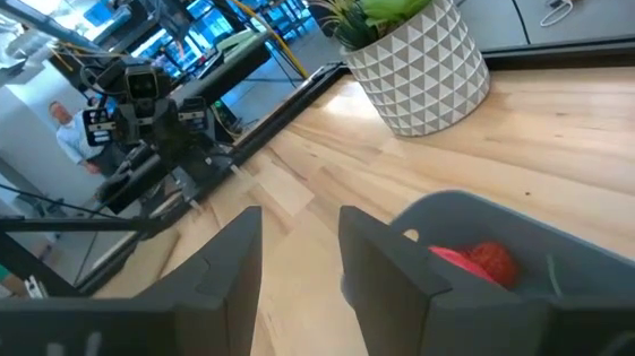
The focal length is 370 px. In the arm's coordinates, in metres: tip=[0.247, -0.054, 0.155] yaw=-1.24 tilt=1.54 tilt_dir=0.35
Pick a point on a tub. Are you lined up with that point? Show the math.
Tub: pixel (537, 240)
Where the gripper would land if lowered vertically: below the image
Error right in the image ≈ 0.067 m
Error up in the image ≈ 0.065 m
Image right, in the arm's axes = (cos(yaw), sin(yaw)) = (cos(-1.24), sin(-1.24)) = (0.325, -0.946)
Image up, in the arm's axes = (-sin(yaw), cos(yaw)) = (0.946, 0.325)
Move = error right × image right + error up × image up = 0.067 × (0.325, -0.946) + 0.065 × (0.946, 0.325) = (0.083, -0.042) m
Goal = tip + move = (0.247, -0.054) + (0.083, -0.042) = (0.330, -0.096) m
Length of the move = √(0.083² + (-0.042)²) = 0.093 m
Lined up (within 0.02 m)? 0.093 ≥ 0.02, so no
